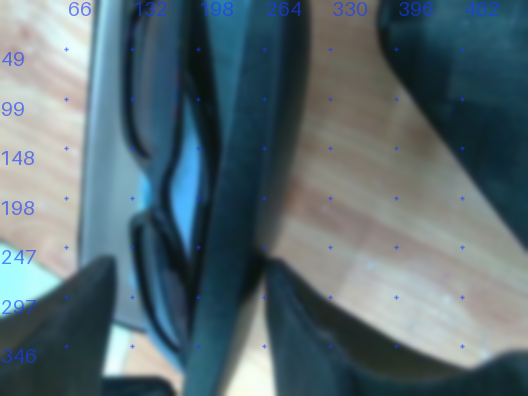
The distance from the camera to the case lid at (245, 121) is eleven centimetres.
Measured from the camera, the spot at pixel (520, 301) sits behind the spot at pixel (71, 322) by eight centimetres.
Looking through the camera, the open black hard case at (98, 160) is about nineteen centimetres away.
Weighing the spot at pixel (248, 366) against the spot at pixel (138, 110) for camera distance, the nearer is the spot at pixel (138, 110).
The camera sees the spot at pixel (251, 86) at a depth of eleven centimetres.
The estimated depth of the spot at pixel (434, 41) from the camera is thirteen centimetres.
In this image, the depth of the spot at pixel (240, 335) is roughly fifteen centimetres.
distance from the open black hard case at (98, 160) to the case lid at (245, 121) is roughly ten centimetres
